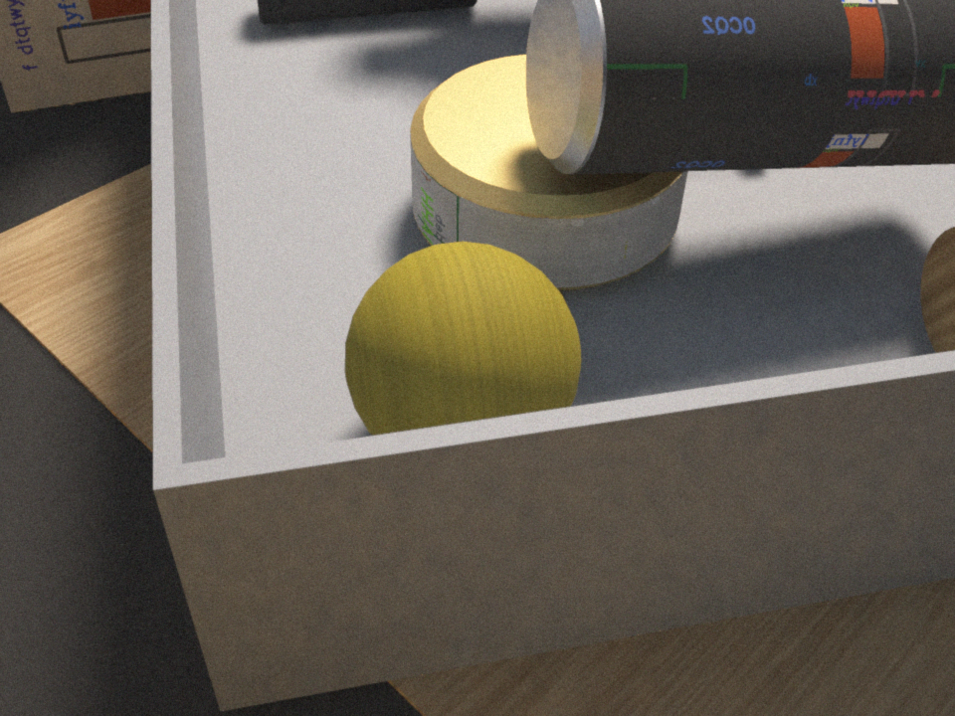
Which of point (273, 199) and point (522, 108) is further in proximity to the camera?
point (273, 199)

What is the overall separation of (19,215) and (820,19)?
0.251m

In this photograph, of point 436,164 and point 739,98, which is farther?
point 436,164

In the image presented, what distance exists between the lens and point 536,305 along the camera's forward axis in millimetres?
247

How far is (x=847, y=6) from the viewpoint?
11.21 inches

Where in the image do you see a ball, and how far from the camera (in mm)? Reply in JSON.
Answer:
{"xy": [460, 341], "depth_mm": 239}

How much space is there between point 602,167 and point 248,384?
11.1 cm

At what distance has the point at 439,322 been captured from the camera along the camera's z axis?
24.0cm

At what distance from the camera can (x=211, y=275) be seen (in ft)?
1.052

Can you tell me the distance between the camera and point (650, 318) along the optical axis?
320mm

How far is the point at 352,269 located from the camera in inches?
13.13

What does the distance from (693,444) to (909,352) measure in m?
0.137

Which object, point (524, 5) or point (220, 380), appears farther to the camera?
point (524, 5)

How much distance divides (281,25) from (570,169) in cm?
20.0

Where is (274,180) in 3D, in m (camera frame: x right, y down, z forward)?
(-0.067, -0.059, 0.366)

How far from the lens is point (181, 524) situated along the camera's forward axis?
18.9 cm

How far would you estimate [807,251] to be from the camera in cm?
34.4

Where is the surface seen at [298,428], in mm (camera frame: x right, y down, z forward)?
(-47, 18, 288)
